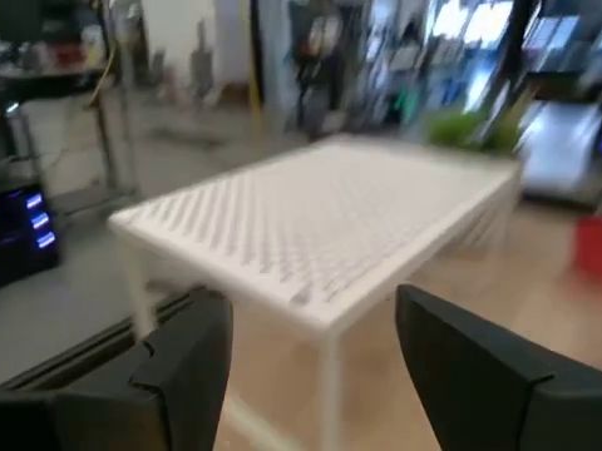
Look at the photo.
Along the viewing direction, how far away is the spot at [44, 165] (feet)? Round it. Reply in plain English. I'd say 9 feet.
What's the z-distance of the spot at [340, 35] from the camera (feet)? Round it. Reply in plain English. About 13 feet from the camera.
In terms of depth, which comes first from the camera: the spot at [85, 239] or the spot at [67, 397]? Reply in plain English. That's the spot at [67, 397].
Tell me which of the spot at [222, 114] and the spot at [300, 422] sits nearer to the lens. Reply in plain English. That would be the spot at [300, 422].
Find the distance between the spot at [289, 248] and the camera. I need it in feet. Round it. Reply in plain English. Roughly 1 foot.
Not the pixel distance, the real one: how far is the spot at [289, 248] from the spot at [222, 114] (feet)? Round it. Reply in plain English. Roughly 15 feet.
